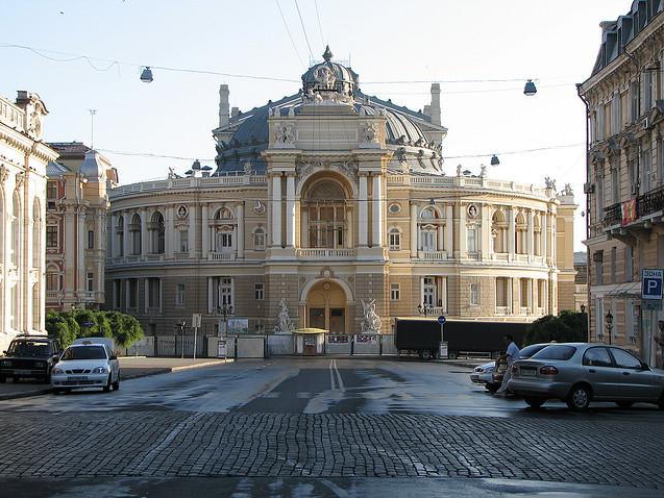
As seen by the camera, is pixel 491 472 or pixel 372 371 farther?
pixel 372 371

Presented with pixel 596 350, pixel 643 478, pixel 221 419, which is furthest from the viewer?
pixel 596 350

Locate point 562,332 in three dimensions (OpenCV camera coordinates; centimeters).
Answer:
(1268, 462, 6376)

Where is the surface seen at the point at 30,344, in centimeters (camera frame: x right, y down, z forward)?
(-1077, 341, 4140)

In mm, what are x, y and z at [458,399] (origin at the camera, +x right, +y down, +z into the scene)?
(3276, 3912, 30080)

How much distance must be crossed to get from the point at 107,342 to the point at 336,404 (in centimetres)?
2724

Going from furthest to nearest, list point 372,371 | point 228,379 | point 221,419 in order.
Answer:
point 372,371, point 228,379, point 221,419

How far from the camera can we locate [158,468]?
48.7 ft

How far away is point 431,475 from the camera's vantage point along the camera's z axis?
47.4 feet

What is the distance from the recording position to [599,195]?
5222cm

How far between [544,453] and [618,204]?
31.0 metres

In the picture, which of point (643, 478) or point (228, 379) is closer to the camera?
point (643, 478)

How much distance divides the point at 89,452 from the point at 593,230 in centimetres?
4013

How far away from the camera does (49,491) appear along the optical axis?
13045mm

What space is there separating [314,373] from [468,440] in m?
33.7

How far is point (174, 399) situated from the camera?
29.5 metres

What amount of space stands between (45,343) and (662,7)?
84.0 ft

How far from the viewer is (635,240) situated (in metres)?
45.9

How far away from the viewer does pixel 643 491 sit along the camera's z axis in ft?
44.5

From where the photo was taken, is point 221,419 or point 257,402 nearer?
point 221,419

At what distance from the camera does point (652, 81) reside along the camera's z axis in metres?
43.4

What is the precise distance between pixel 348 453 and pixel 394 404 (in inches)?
419

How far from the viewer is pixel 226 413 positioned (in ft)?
78.4
